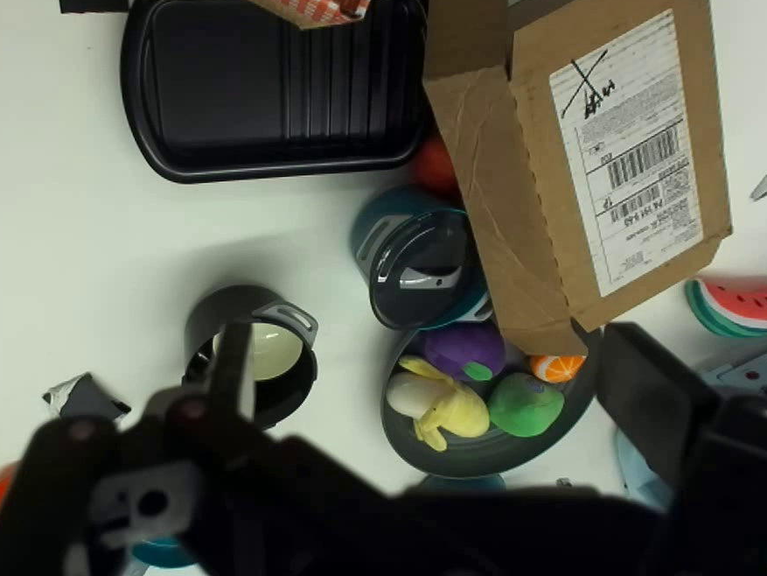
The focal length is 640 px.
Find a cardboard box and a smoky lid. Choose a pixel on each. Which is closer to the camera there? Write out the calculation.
Cardboard box: at (541, 164), depth: about 46.0 cm
Smoky lid: at (423, 249), depth: about 50.8 cm
Compare the depths: 46.0 < 50.8
Closer: cardboard box
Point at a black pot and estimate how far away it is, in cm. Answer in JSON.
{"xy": [287, 393], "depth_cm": 59.3}
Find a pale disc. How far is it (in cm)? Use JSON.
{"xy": [275, 350], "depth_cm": 60.8}
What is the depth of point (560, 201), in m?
0.476
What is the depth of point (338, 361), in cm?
66.5
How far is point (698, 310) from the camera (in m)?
0.676
